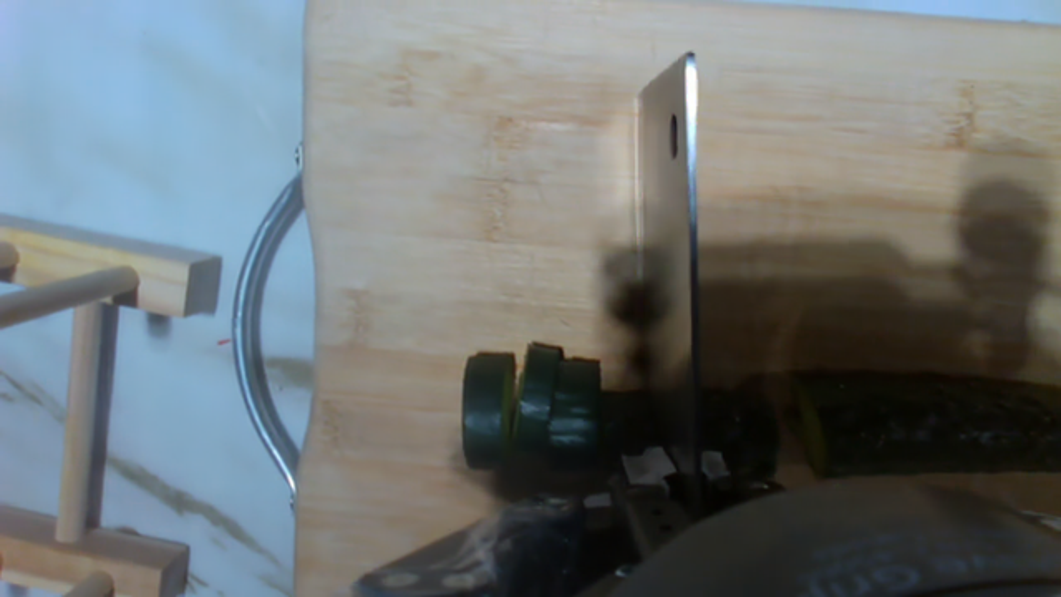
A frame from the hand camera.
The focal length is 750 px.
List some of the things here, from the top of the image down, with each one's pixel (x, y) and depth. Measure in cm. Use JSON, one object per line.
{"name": "wooden cutting board", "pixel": [879, 189], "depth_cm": 23.5}
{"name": "wooden rack", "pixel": [58, 267], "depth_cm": 25.1}
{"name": "green cucumber", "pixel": [537, 380], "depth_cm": 22.6}
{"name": "green cucumber", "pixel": [488, 387], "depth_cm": 22.5}
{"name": "green cucumber", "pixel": [574, 423], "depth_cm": 22.1}

